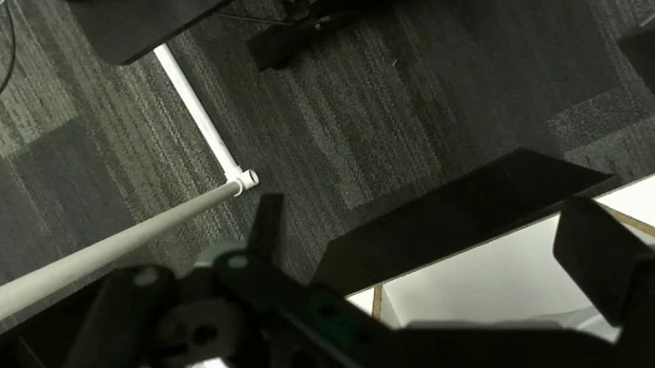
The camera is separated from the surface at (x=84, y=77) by 4 feet.
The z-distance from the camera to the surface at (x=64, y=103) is 4 feet.
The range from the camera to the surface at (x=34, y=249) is 4 feet.
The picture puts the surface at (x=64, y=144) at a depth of 4 feet.
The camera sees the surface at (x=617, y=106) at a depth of 4 feet.
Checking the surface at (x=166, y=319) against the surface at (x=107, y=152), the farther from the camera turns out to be the surface at (x=107, y=152).
